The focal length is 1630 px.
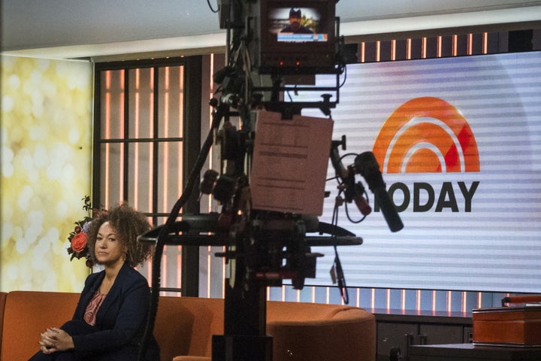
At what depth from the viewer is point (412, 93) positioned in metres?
9.98

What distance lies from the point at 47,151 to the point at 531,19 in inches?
145

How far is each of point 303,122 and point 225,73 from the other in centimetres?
47

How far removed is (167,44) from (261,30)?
7423 mm

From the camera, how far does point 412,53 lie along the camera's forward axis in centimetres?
1072

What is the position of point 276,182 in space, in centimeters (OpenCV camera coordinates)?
(1, 0, 321)

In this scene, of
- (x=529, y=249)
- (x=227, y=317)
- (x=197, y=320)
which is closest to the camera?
(x=227, y=317)

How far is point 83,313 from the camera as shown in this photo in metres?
7.70

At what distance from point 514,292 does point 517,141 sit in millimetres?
889

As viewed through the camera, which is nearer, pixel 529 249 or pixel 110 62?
pixel 529 249

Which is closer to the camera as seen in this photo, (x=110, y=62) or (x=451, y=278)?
(x=451, y=278)

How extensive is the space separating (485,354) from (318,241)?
1275 mm

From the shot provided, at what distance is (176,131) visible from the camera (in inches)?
452

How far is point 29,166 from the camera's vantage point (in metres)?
10.9

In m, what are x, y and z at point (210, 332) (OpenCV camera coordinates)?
(-0.29, 0.72, 7.69)

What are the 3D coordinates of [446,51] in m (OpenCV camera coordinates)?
(1.14, -0.84, 10.56)

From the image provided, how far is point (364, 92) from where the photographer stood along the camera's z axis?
1018 cm

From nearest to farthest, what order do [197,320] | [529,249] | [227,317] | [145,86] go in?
1. [227,317]
2. [197,320]
3. [529,249]
4. [145,86]

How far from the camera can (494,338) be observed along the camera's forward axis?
4.75 m

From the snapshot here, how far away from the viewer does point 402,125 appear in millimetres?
9992

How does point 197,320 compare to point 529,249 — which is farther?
point 529,249

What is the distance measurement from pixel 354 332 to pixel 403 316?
238 cm

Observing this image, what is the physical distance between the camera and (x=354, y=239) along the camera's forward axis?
3.59 meters
